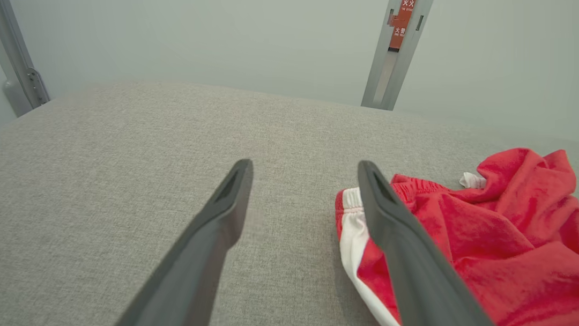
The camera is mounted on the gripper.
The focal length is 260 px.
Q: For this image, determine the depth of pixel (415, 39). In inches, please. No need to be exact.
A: ~25 inches
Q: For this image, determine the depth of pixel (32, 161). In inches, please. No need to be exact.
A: ~10 inches
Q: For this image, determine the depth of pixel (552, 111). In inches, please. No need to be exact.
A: ~28 inches
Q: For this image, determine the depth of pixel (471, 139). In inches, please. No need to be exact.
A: ~15 inches
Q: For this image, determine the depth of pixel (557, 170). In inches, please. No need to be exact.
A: ~9 inches
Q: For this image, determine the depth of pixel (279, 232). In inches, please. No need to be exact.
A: ~9 inches
